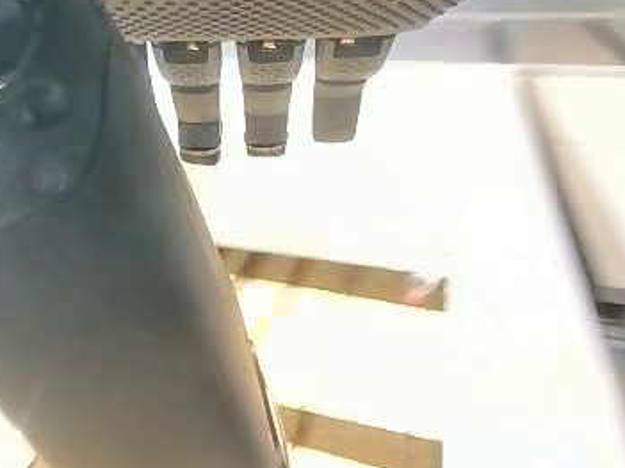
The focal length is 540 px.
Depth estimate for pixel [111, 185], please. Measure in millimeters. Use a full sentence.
In camera coordinates, pixel [111, 185] has a depth of 56 mm.

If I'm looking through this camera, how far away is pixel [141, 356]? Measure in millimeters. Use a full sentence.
The photo places pixel [141, 356] at a depth of 68 mm.

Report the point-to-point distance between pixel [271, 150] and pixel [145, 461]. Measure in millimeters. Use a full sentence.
The vector from pixel [271, 150] to pixel [145, 461] has a length of 111 mm.

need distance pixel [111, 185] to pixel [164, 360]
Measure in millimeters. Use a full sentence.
The straight-line distance between pixel [111, 185] and pixel [164, 360] is 27 mm.

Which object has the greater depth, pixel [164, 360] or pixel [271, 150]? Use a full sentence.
Comparing pixel [271, 150] and pixel [164, 360], the more distant object is pixel [271, 150].

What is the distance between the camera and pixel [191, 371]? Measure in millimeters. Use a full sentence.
The distance between the lens and pixel [191, 371] is 75 mm.

